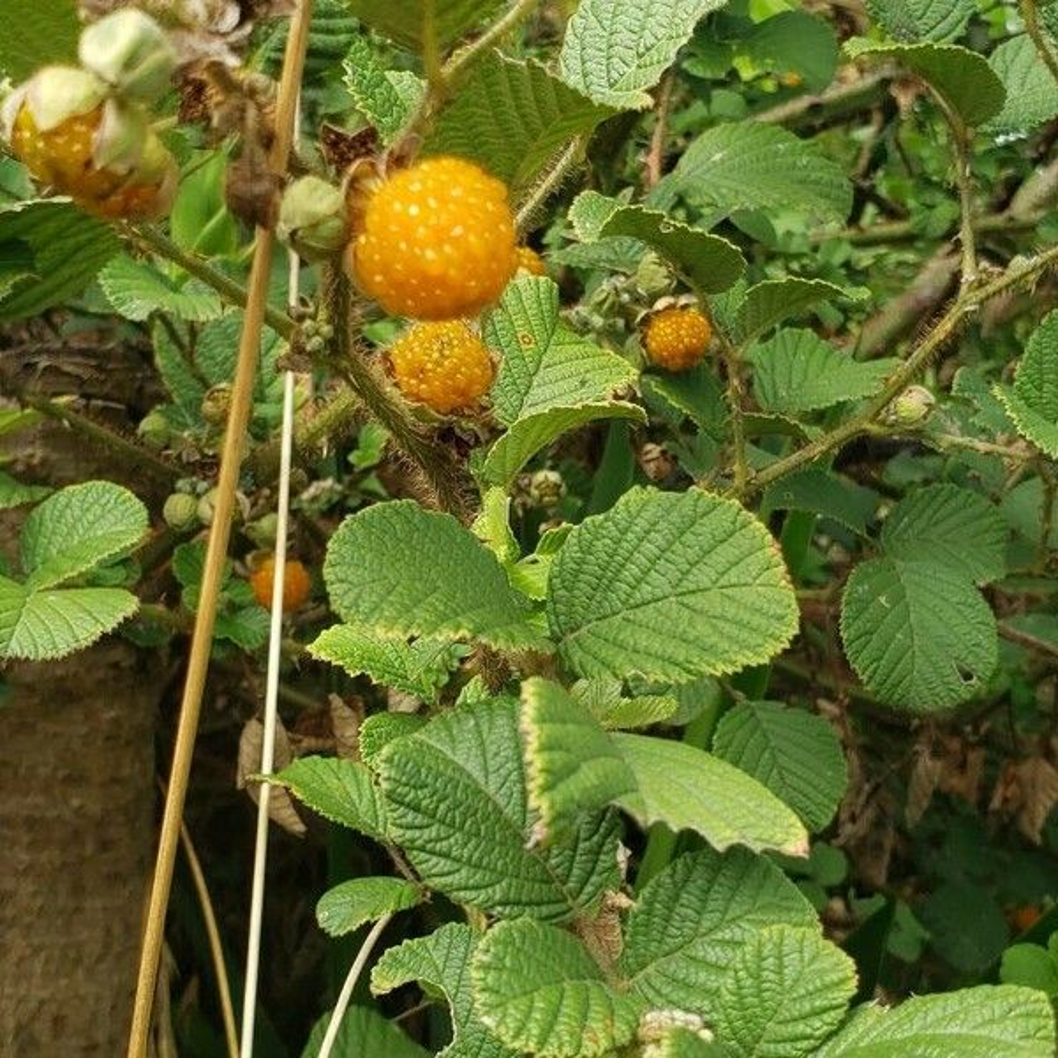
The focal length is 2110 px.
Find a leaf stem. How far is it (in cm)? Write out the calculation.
Pixel: (207, 275)
Opposite edges: (127, 226), (293, 332)
Size in pixels = sqrt((293 - 127)**2 + (332 - 226)**2) = 197 px
Physical size ~ 2.3 cm
Depth = focal length * physical size / size in pixels = 2110 * 2.3 / 197 = 24.6 cm
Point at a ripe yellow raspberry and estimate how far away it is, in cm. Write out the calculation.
Pixel: (436, 240)
Opposite edges: (367, 293), (505, 187)
Size in pixels = sqrt((505 - 367)**2 + (293 - 187)**2) = 174 px
Physical size ~ 1.7 cm
Depth = focal length * physical size / size in pixels = 2110 * 1.7 / 174 = 20.6 cm
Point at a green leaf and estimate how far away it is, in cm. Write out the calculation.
Pixel: (670, 589)
Opposite edges: (549, 595), (789, 584)
Size in pixels = sqrt((789 - 549)**2 + (595 - 584)**2) = 240 px
Physical size ~ 2.5 cm
Depth = focal length * physical size / size in pixels = 2110 * 2.5 / 240 = 22.0 cm
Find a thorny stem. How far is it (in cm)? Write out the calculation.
Pixel: (963, 187)
Opposite edges: (938, 92), (974, 283)
Size in pixels = sqrt((974 - 938)**2 + (283 - 92)**2) = 194 px
Physical size ~ 2.8 cm
Depth = focal length * physical size / size in pixels = 2110 * 2.8 / 194 = 30.5 cm
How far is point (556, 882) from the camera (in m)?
0.223
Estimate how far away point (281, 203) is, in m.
0.202
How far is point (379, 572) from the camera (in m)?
0.210
